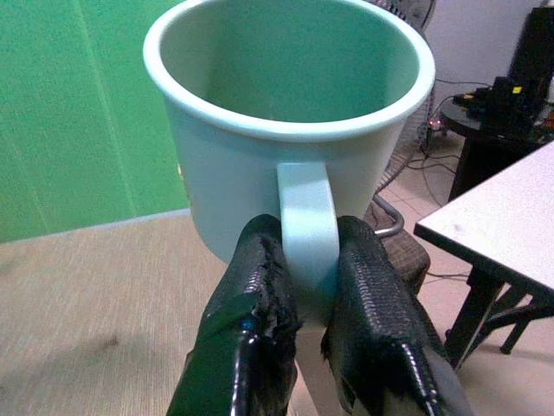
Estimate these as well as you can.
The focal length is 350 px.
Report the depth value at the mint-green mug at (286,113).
The camera is 6.3 inches from the mint-green mug at (286,113).
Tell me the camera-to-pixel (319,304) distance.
It's 3.0 inches away.
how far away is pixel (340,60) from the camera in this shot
About 5.2 inches from the camera.
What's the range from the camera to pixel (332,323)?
Around 2.9 inches.
